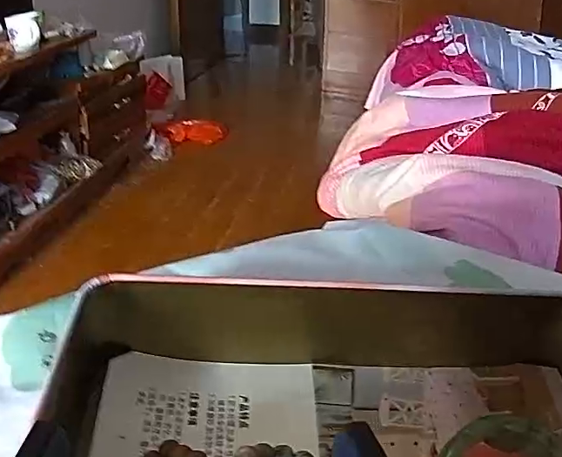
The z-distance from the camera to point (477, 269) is 11.2 inches.
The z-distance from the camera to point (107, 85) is 65.8 inches.
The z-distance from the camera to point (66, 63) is 60.3 inches.
